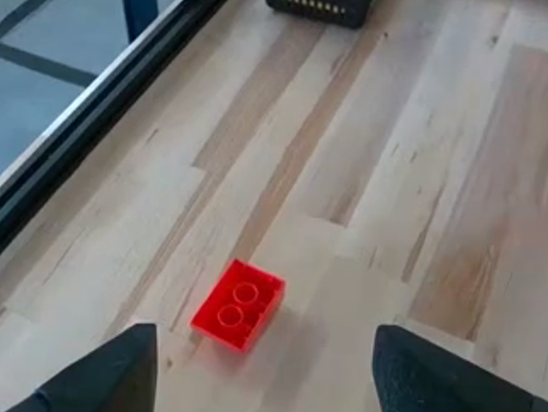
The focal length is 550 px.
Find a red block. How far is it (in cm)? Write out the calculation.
Position in the image: (239, 309)
Opposite edges: (217, 339), (262, 271)
Span in pixels = √((262 − 217)² + (339 − 271)²) = 82 px
Real span ≈ 4.5 cm
Distance = focal length × real span / span in pixels = 550 × 4.5 / 82 = 30.2 cm
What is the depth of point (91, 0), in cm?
216.6
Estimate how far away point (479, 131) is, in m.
0.39
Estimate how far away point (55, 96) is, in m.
1.81
